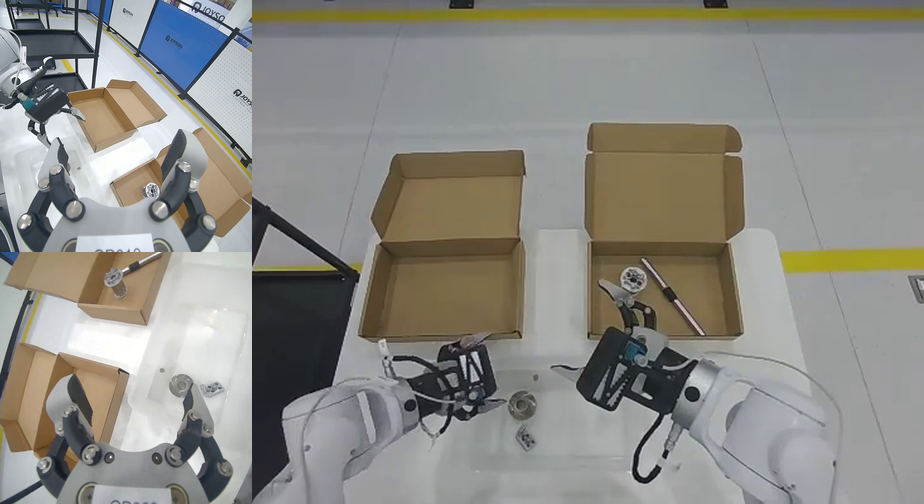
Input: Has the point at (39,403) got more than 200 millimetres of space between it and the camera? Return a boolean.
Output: true
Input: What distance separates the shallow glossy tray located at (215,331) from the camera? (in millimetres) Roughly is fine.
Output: 256 millimetres
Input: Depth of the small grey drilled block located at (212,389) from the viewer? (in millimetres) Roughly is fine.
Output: 239 millimetres
